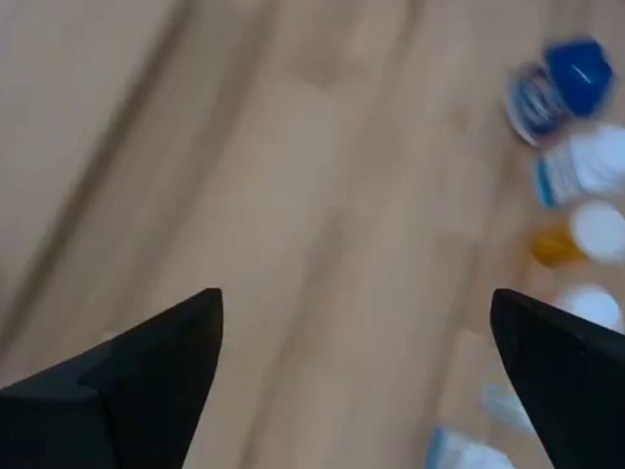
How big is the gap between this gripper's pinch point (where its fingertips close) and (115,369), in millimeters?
62

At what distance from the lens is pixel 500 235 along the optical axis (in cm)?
38.7

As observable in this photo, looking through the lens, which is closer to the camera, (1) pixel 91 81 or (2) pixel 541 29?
(1) pixel 91 81

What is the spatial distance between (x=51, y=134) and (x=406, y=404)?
0.348 meters

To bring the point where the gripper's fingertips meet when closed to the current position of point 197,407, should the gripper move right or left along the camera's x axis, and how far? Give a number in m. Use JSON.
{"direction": "left", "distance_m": 0.038}

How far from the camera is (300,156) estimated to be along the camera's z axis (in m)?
0.383

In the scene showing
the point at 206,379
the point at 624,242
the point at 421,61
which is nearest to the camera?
the point at 206,379

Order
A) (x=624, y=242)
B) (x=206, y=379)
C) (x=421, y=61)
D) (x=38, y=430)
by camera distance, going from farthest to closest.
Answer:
(x=421, y=61) > (x=624, y=242) > (x=206, y=379) > (x=38, y=430)

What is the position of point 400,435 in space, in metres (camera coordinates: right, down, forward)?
(0.072, 0.163, 0.337)

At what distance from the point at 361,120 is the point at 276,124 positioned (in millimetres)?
80

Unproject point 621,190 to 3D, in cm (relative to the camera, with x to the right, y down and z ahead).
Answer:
(31.2, -4.4, 41.2)

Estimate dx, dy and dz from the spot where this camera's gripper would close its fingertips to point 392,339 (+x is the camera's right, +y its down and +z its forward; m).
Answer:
(0.055, 0.069, 0.246)

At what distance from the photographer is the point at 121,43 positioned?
0.342 m

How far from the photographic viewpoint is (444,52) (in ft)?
1.400

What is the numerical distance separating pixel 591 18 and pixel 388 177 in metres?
0.317

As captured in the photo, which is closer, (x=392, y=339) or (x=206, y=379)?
(x=206, y=379)

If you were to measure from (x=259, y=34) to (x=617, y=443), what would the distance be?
1.389ft

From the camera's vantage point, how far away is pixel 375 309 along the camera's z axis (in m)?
0.359

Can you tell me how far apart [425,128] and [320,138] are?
103 millimetres

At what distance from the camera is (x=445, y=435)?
32.6 centimetres

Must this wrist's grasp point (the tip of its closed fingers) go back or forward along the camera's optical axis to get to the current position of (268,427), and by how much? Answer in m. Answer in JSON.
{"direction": "forward", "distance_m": 0.220}

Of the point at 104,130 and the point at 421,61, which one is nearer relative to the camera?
the point at 104,130

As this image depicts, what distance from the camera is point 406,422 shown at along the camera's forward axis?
0.340 m

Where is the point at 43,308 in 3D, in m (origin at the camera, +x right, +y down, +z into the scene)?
(-0.209, 0.057, 0.331)

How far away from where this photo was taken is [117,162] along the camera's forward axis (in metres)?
0.365

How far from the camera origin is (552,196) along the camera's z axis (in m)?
0.382

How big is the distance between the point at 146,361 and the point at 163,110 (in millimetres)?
355
